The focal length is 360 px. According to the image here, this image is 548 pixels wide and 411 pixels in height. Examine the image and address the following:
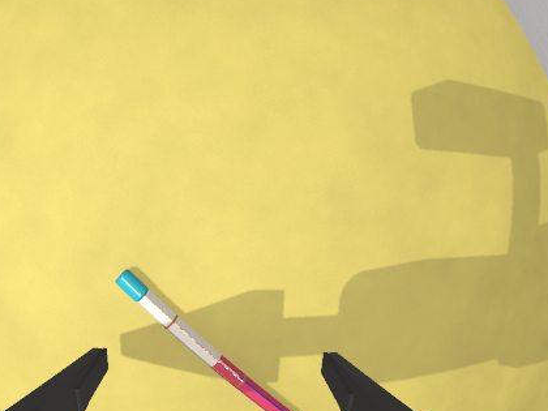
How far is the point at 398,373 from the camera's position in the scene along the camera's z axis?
18.4 cm

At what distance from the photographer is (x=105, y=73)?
14.4 centimetres

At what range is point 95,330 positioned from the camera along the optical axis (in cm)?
14.9

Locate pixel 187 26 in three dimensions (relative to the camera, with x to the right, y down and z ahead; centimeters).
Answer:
(-3.8, -8.3, 15.0)

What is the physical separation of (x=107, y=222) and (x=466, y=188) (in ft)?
0.615

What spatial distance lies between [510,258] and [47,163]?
266 mm

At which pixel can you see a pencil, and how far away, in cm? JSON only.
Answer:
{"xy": [209, 354], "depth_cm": 15.3}

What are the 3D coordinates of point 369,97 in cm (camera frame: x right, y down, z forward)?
(4.8, -5.3, 17.0)

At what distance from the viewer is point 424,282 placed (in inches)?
7.20

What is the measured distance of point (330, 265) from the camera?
6.72 inches

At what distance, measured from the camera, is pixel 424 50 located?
176 millimetres

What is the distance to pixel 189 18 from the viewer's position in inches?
5.91

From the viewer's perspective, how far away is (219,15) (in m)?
0.153

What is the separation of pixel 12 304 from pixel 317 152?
16.7 centimetres

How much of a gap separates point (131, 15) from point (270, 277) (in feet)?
0.461
